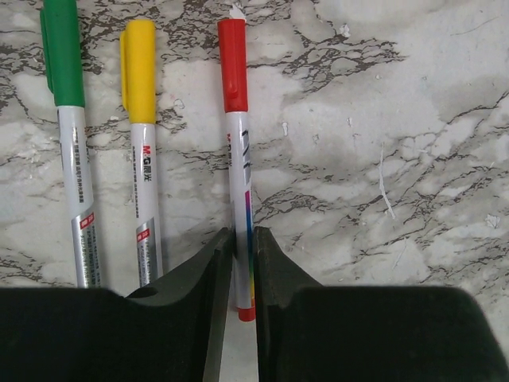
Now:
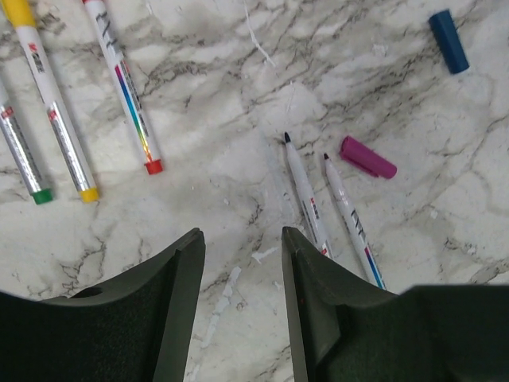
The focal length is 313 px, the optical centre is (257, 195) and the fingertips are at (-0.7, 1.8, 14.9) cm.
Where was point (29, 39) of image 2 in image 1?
[145, 139]
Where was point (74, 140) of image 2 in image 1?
[159, 260]
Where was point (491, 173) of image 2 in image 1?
out of view
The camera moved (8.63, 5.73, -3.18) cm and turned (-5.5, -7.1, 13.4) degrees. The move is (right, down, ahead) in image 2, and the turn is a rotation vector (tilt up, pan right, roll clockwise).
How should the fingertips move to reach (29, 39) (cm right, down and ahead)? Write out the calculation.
In image 1: (145, 139)
Lens distortion: small
With the camera's turn undone = (145, 139) rotated by (5.5, 7.1, -13.4) degrees = (172, 133)
Shift in x = 172 - 29 = 143 px
Pixels from centre = 172 - 257 = -85 px
Depth = (focal length · move right - pixels from centre · move ahead) / shift = (313 · 8.63 - (-85) · (-3.18)) / 143 = (2701.19 - 270.3) / 143 = 2430.89 / 143 = 17.0 cm
Right of the camera ≈ -12.6 cm
Down from the camera ≈ -8.6 cm
From the fingertips = (right, down, depth) - fingertips = (-12.6, -8.6, 17.0) - (-0.7, 1.8, 14.9) = (-11.9, -10.4, 2.1) cm
Between the fingers? no
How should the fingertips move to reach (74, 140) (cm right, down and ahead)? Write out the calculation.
In image 1: (159, 260)
Lens distortion: small
With the camera's turn undone = (159, 260) rotated by (5.5, 7.1, -13.4) degrees = (215, 244)
Shift in x = 215 - 74 = 141 px
Pixels from centre = 215 - 257 = -42 px
Depth = (focal length · move right - pixels from centre · move ahead) / shift = (313 · 8.63 - (-42) · (-3.18)) / 141 = (2701.19 - 133.56) / 141 = 2567.63 / 141 = 18.2 cm
Right of the camera ≈ -10.8 cm
Down from the camera ≈ -3.2 cm
From the fingertips = (right, down, depth) - fingertips = (-10.8, -3.2, 18.2) - (-0.7, 1.8, 14.9) = (-10.1, -5.0, 3.3) cm
Between the fingers? no
